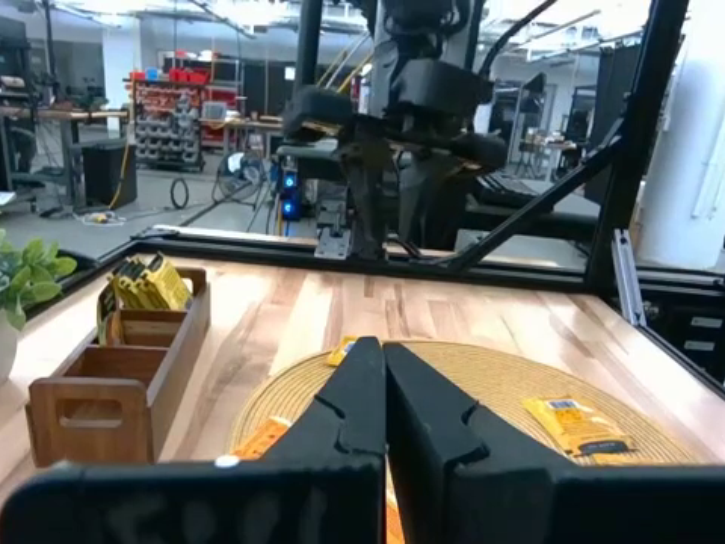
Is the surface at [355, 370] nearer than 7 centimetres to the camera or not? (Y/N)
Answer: N.
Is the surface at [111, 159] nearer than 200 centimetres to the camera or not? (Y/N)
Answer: N.
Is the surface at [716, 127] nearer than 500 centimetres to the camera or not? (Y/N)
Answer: Y.
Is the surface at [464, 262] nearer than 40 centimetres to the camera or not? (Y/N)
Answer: N.
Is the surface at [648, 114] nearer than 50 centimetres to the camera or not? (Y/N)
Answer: N.
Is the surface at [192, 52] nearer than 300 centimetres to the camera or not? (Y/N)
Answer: N.
